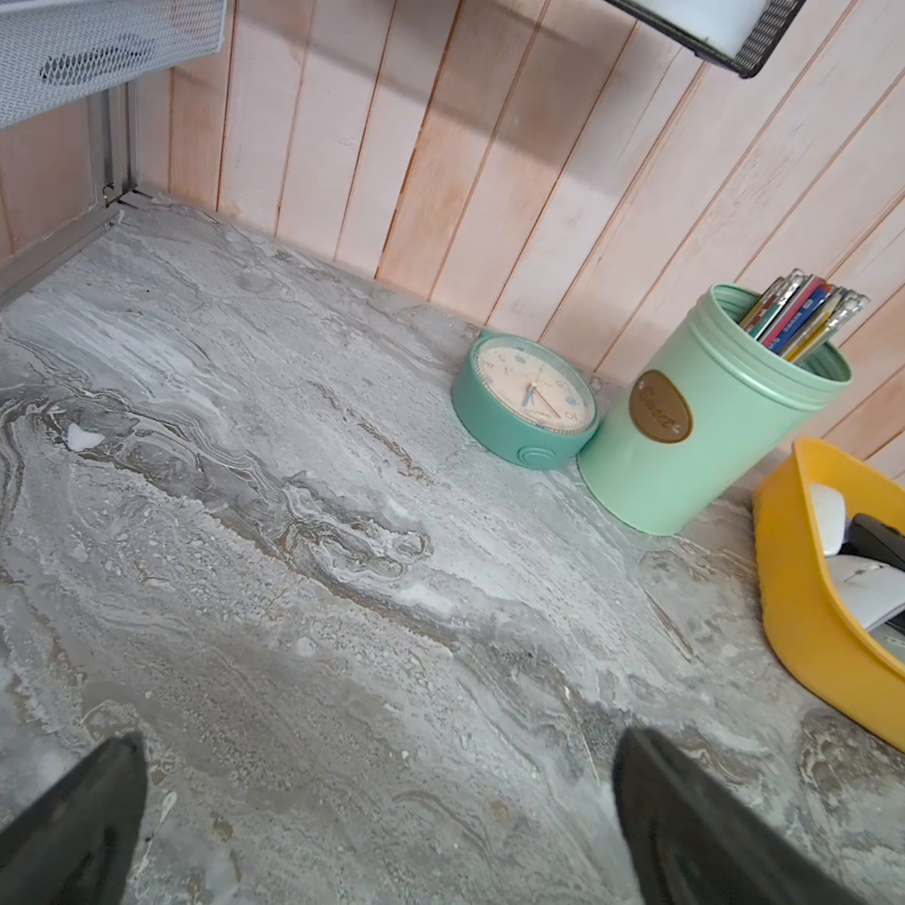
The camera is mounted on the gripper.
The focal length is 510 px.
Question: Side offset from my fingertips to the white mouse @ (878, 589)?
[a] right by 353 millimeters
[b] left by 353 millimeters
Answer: [a]

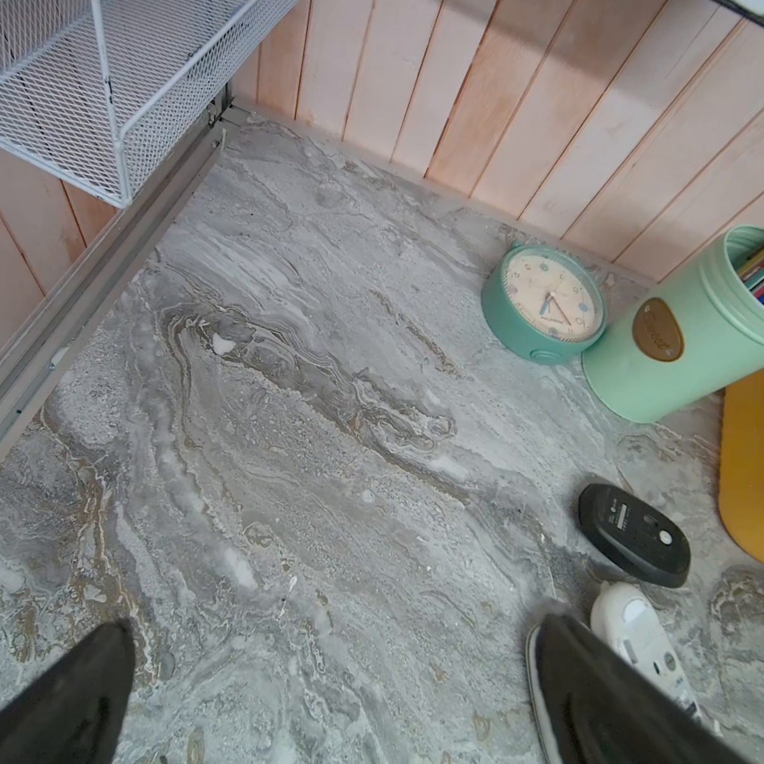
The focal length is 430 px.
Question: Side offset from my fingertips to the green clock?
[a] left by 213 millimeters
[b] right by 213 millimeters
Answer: [b]

